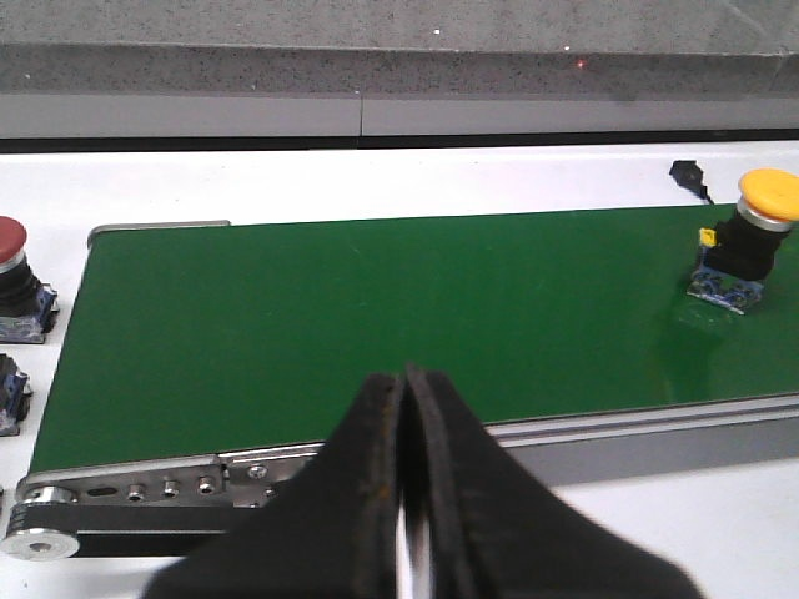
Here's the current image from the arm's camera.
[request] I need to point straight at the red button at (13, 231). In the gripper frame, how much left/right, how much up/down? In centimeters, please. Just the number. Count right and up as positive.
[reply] [-21.2, -2.7]
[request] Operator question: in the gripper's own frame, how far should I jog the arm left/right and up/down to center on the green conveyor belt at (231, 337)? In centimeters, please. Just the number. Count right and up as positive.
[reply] [-8.3, -6.8]
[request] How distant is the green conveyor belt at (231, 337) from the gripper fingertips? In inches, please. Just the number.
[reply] 8.5
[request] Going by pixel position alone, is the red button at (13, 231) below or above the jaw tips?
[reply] above
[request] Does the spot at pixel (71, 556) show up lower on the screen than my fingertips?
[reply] yes
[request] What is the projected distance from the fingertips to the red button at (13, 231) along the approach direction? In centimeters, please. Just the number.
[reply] 23.7
